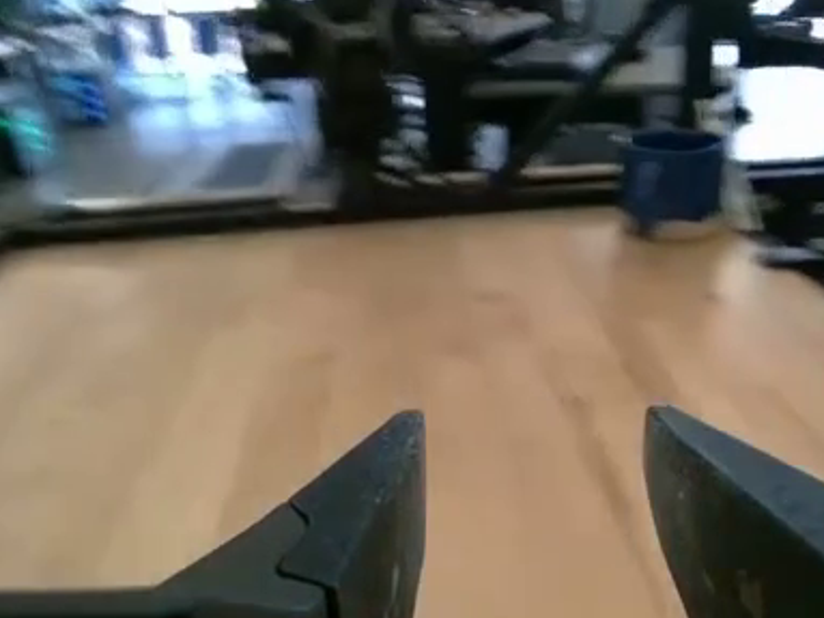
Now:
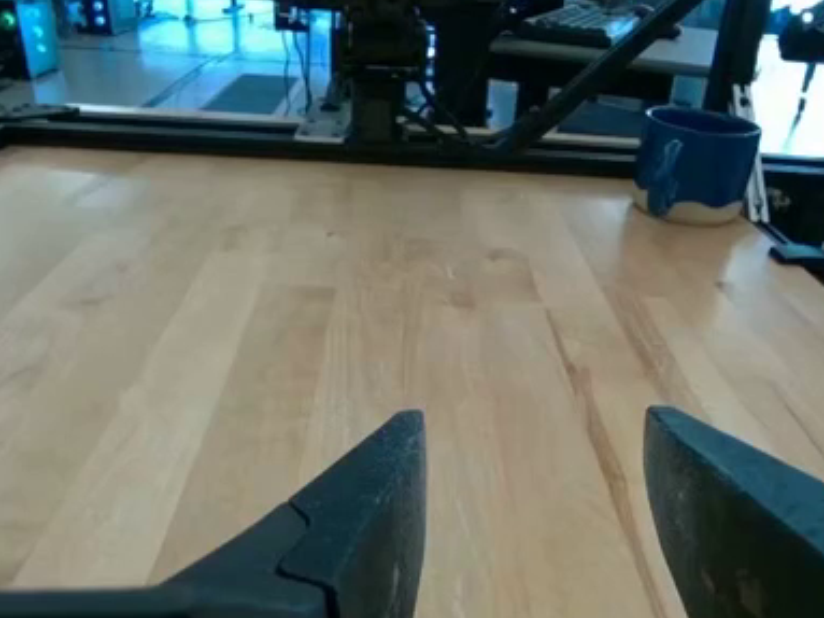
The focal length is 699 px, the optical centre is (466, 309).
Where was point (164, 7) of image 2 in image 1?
[153, 91]
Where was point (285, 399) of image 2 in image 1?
[295, 467]
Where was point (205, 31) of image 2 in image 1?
[196, 109]
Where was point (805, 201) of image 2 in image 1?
[794, 202]
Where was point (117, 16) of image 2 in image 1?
[109, 106]
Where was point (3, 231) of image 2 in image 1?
[14, 336]
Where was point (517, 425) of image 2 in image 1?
[522, 465]
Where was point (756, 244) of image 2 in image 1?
[741, 253]
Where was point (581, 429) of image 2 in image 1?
[586, 461]
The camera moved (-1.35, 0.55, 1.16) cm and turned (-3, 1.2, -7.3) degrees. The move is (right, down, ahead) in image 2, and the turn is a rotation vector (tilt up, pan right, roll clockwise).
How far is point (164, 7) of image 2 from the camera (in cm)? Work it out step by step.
Match in image 1: (153, 91)
Lens distortion: small
With the camera's turn undone = (153, 91) rotated by (3, -1.2, 7.3) degrees = (163, 8)
Shift in x = 163 - 164 = -1 px, too small to triangulate
Estimated depth ≈ 447.5 cm
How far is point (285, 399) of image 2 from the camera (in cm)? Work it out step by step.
Match in image 1: (295, 467)
Lens distortion: small
With the camera's turn undone = (295, 467) rotated by (3, -1.2, 7.3) degrees = (265, 406)
Shift in x = 265 - 285 = -20 px
Pixels from centre = 265 - 466 = -201 px
Depth = (focal length × move right - pixels from centre × move ahead) / shift = (699 × (-1.35) - (-201) × 1.16) / (-20) = (-943.65 - (-233.16)) / (-20) = -710.49 / (-20) = 35.5 cm
